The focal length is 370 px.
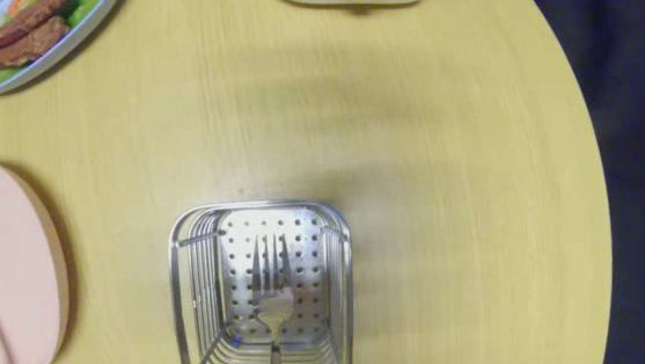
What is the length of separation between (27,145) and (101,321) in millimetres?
179

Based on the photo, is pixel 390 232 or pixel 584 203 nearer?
pixel 390 232

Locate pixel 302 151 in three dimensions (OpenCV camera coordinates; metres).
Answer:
(-0.013, -0.024, 0.253)

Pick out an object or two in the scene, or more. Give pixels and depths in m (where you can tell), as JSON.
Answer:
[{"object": "wire cutlery holder", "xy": [193, 318]}, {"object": "pink plate", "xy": [20, 273], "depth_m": 0.212}, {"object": "fork", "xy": [275, 299]}]

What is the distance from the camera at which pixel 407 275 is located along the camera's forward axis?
0.244m

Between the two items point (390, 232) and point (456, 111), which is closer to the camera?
point (390, 232)

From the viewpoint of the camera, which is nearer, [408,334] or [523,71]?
[408,334]

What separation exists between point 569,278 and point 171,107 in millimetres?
348

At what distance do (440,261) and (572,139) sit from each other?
7.45 inches

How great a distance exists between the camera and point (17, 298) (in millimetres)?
209

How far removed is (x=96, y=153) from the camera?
0.240m

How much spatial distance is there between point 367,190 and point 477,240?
0.091 m

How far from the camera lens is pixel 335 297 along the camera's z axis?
0.235 metres

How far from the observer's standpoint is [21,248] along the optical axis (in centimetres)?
21.5

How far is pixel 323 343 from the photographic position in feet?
0.760

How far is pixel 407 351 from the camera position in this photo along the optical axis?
0.234m

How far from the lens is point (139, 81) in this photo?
0.827 ft

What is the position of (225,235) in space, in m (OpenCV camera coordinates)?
(-0.063, 0.039, 0.236)
